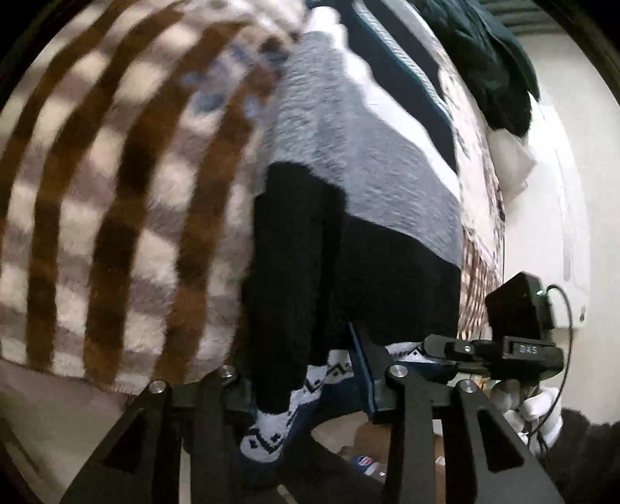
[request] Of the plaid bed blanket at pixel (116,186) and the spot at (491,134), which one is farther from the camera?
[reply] I'd go with the spot at (491,134).
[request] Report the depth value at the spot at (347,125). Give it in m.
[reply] Approximately 0.111 m.
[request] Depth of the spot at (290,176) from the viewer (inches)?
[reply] About 3.6 in.
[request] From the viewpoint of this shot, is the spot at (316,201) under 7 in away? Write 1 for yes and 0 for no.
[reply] 1
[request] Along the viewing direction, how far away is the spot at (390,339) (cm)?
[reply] Looks like 13.7 cm.
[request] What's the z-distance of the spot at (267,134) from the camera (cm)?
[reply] About 9.2 cm from the camera.
